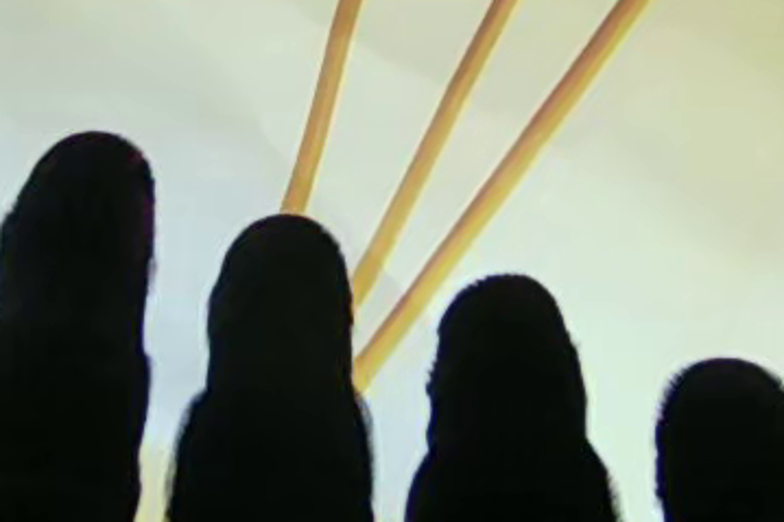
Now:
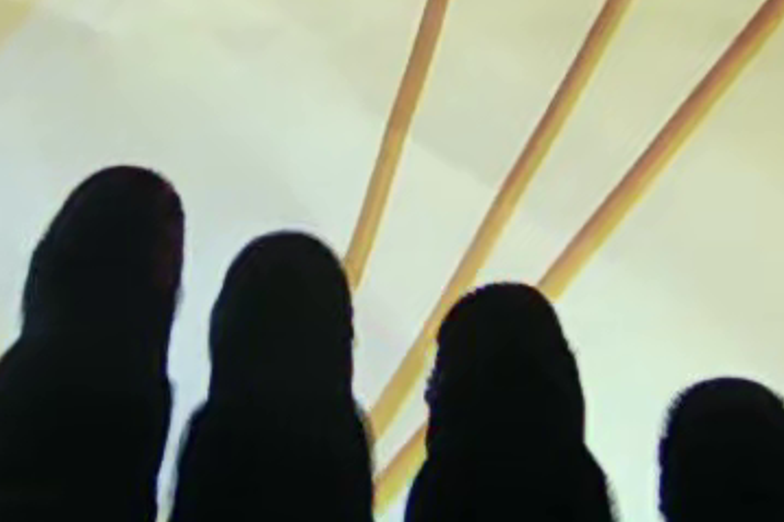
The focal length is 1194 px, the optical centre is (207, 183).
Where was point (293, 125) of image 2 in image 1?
[235, 37]
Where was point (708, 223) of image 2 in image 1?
[655, 107]
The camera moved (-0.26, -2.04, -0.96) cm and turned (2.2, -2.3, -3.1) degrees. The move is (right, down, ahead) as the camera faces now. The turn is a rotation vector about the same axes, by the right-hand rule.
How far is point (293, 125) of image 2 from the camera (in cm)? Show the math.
Match in image 1: (235, 37)
Lens distortion: small
Without the rotation = (235, 37) rotated by (-2.2, 2.3, 3.1) degrees = (289, 86)
Parallax in y = 86 - 125 = -39 px
Pixels from centre = 86 - 183 = -97 px
Depth = (focal length * move down - pixels from centre * move ahead) / parallax = (1194 * (-2.04) - (-97) * (-0.96)) / (-39) = (-2435.76 - 93.12) / (-39) = -2528.88 / (-39) = 64.8 cm
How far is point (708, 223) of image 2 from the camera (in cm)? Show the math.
Match in image 1: (655, 107)
Lens distortion: small
Without the rotation = (655, 107) rotated by (-2.2, 2.3, 3.1) degrees = (712, 178)
Parallax in y = 178 - 223 = -45 px
Pixels from centre = 178 - 183 = -5 px
Depth = (focal length * move down - pixels from centre * move ahead) / parallax = (1194 * (-2.04) - (-5) * (-0.96)) / (-45) = (-2435.76 - 4.8) / (-45) = -2440.56 / (-45) = 54.2 cm
